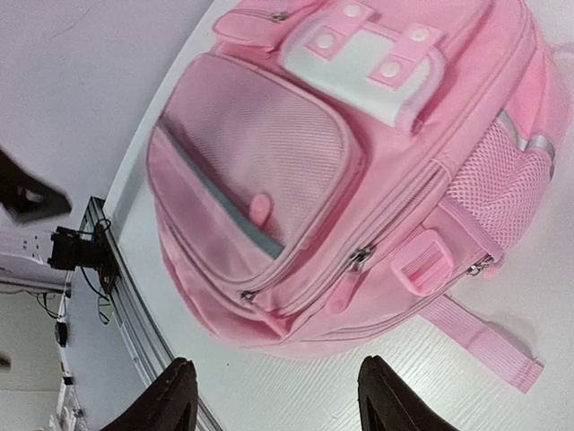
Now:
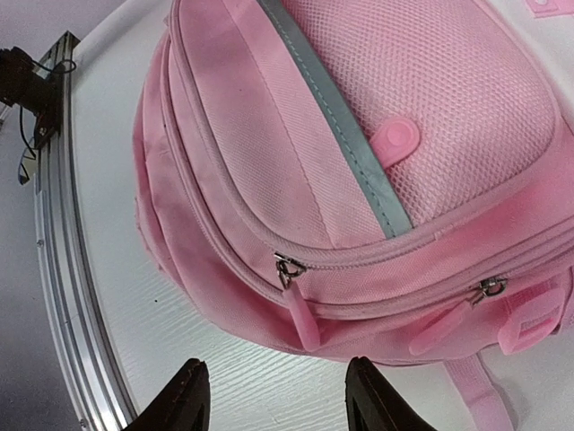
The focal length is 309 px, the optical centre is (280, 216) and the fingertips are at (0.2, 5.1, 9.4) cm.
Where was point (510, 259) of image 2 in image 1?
[362, 234]
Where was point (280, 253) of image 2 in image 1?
[239, 290]
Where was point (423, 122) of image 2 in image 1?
[269, 191]
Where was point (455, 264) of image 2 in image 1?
[331, 254]
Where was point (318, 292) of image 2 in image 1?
[278, 303]
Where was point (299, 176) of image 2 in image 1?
[232, 248]
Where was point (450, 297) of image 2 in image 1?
[339, 274]
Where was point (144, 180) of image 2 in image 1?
[178, 283]
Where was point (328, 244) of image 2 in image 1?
[253, 275]
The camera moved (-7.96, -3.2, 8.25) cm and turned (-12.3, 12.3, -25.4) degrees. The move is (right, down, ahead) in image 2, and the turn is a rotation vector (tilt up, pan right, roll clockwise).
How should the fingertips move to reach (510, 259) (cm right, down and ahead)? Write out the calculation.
Match in image 1: (362, 234)
Lens distortion: too large to triangulate
Depth: about 9.3 cm
Right of the camera: about 8.6 cm
Down from the camera: about 1.6 cm
Offset = (right, down, depth) - fingertips = (8.6, 1.6, 9.3) - (0.2, 5.1, 9.4) = (8.4, -3.5, -0.1) cm
Is that point where the fingertips would close? no
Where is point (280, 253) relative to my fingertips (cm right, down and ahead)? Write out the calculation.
Match in image 1: (239, 290)
Lens distortion: small
Corrected for the turn = (239, 290) rotated by (12.3, -12.3, 25.4) degrees = (157, 186)
Disparity in x = 157 - 280 = -123 px
Pixels from centre = 157 - 280 = -123 px
Depth = (focal length * move right - pixels from centre * move ahead) / disparity = (309 * (-7.96) - (-123) * 8.25) / (-123) = (-2459.64 - (-1014.75)) / (-123) = -1444.89 / (-123) = 11.7 cm
Right of the camera = (x - centre x) * depth / focal length = (280 - 280) * 11.7 / 309 = 0.0 cm
Down from the camera = (y - centre y) * depth / focal length = (253 - 216) * 11.7 / 309 = 1.4 cm
Offset = (right, down, depth) - fingertips = (0.0, 1.4, 11.7) - (0.2, 5.1, 9.4) = (-0.2, -3.7, 2.3) cm
Is that point where the fingertips would close? no
